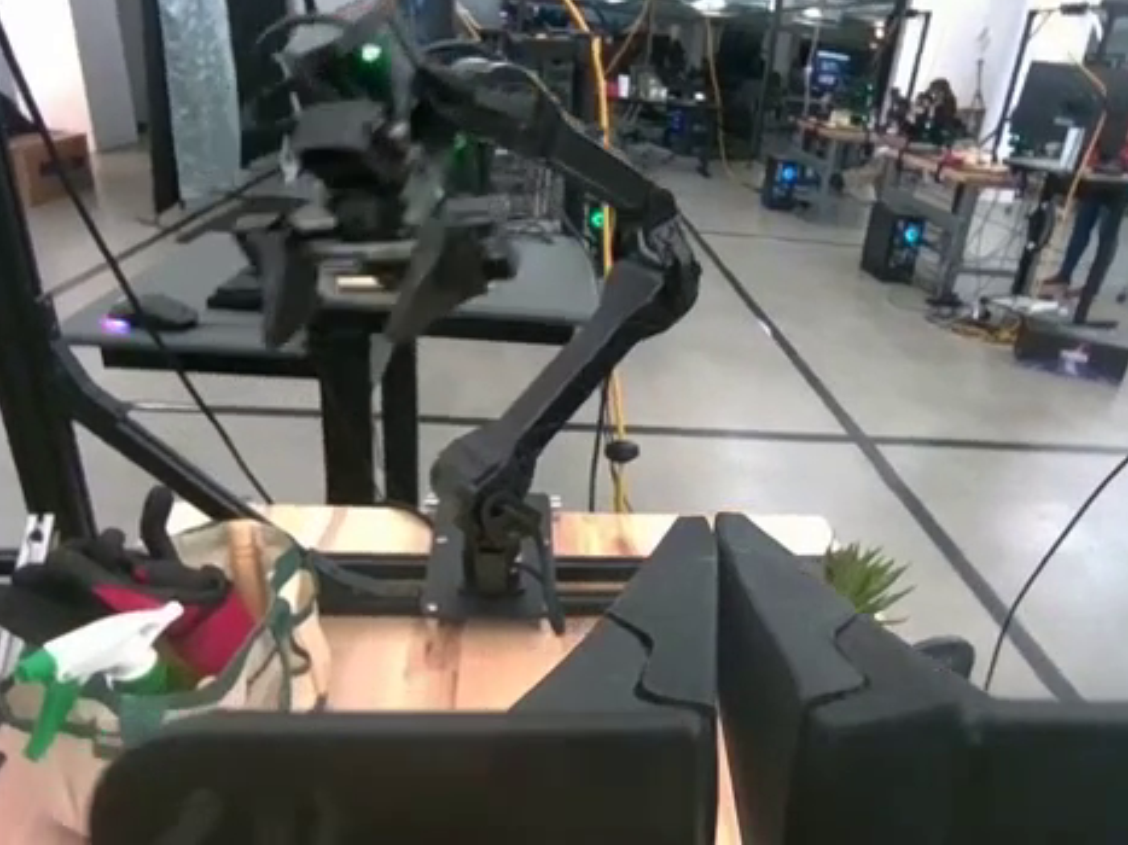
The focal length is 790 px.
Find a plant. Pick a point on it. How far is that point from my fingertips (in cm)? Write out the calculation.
Where the fingertips would meet: pixel (711, 547), depth ≈ 10.9 cm
Plant: pixel (861, 570), depth ≈ 70.1 cm
Forward = object depth − fingertip depth = 70.1 − 10.9 = 59.2 cm
Right of the fingertips ≈ 19.1 cm
Down from the fingertips ≈ 12.2 cm
Straight-line distance = √(forward² + right² + down²) = √(59.2² + 19.1² + 12.2²) = 63.4 cm
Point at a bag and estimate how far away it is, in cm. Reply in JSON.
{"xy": [274, 679], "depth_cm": 53.0}
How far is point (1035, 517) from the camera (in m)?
2.762
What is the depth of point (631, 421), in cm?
313.9
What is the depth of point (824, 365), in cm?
389.0
